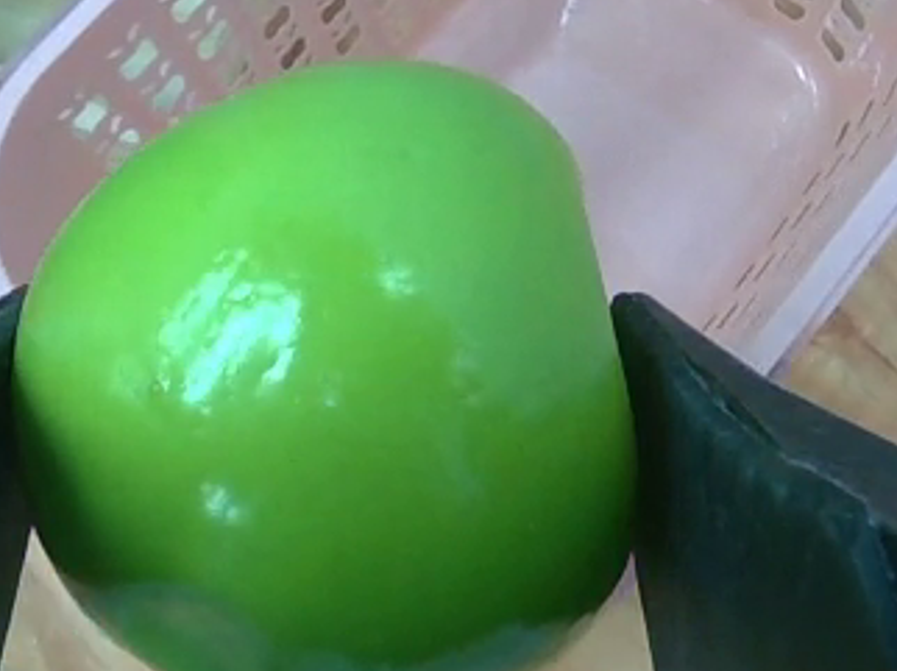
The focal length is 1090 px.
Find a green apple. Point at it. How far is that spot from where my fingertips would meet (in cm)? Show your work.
Where the fingertips would meet: at (335, 319), depth ~ 14.9 cm
Green apple: at (324, 419), depth ~ 10.5 cm
Forward = object depth - fingertip depth = 10.5 - 14.9 = -4.4 cm
Right of the fingertips ~ 0.1 cm
Down from the fingertips ~ 0.4 cm
Straight-line distance = sqrt(forward**2 + right**2 + down**2) = sqrt((-4.4)**2 + 0.1**2 + 0.4**2) = 4.4 cm
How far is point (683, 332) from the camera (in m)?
0.127
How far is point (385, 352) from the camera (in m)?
0.107
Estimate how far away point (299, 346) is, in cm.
10.7
